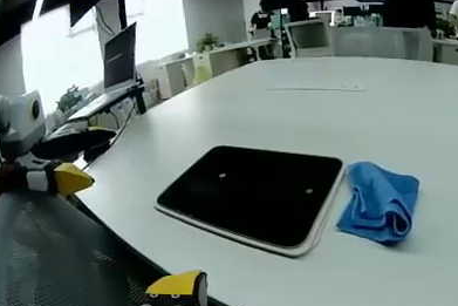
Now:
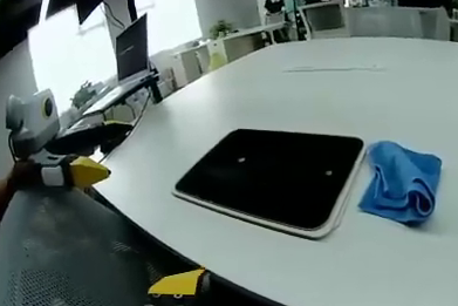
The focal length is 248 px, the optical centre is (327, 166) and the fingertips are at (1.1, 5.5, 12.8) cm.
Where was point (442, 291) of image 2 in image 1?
out of view
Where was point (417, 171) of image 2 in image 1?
[394, 192]
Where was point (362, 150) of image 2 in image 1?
[341, 170]
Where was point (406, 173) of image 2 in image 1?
[383, 194]
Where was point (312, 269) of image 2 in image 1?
[291, 286]
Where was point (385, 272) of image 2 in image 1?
[363, 290]
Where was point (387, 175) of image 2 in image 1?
[365, 195]
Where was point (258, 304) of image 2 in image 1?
out of view
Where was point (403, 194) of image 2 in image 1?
[380, 214]
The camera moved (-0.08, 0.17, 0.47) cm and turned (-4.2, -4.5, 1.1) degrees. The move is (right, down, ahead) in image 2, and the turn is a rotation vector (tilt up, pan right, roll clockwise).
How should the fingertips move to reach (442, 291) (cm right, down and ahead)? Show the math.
In image 1: out of view, so can't triangulate
Depth by eye ≈ 15.6 cm
Right of the camera ≈ 8.7 cm
Down from the camera ≈ 9.4 cm
Offset = (right, down, depth) - fingertips = (8.7, 9.4, 15.6) - (1.1, 5.5, 12.8) = (7.6, 3.9, 2.8) cm
Between the fingers? no
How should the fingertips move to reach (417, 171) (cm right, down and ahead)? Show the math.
In image 1: (394, 192)
Lens distortion: small
Corrected for the turn = (394, 192) rotated by (4.2, 4.5, -1.1) degrees = (415, 173)
Shift in x = 415 - 417 = -2 px, too small to triangulate
Depth by eye ≈ 20.9 cm
Right of the camera ≈ 8.0 cm
Down from the camera ≈ 0.4 cm
Offset = (right, down, depth) - fingertips = (8.0, 0.4, 20.9) - (1.1, 5.5, 12.8) = (6.9, -5.1, 8.1) cm
Between the fingers? no
